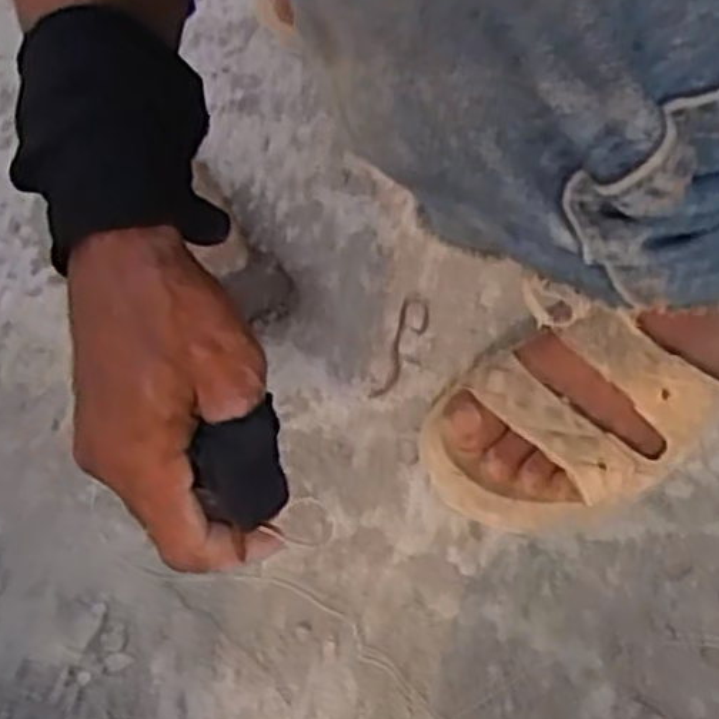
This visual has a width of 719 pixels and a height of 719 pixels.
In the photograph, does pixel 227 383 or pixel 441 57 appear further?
pixel 227 383

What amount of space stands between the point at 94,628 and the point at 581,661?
10.06 inches

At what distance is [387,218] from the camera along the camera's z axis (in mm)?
632

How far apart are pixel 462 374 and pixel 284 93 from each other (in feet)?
0.817

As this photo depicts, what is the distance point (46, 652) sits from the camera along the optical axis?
524 millimetres

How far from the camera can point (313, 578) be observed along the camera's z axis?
533 mm

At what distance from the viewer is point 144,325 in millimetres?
359

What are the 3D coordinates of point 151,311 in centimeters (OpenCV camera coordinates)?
(-7.6, -1.8, 36.0)

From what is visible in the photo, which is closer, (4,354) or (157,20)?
(157,20)

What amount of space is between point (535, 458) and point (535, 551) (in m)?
0.053

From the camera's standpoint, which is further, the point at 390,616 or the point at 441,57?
the point at 390,616

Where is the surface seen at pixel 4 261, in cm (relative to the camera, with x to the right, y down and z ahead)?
(-22.9, -6.3, 64.1)

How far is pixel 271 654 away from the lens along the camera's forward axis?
0.518 metres

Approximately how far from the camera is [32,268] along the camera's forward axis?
0.635 meters

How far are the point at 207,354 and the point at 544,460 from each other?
0.736 feet

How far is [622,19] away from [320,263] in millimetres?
440

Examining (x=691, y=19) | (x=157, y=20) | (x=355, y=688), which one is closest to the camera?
(x=691, y=19)

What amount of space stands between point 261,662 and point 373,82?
373 millimetres

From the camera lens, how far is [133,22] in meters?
0.402

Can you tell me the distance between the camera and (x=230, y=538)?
0.391 m

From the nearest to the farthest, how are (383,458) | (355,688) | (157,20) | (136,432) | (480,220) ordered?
1. (480,220)
2. (136,432)
3. (157,20)
4. (355,688)
5. (383,458)

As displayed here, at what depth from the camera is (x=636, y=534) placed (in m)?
0.531

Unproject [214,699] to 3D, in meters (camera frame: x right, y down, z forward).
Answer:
(-0.074, 0.175, 0.509)
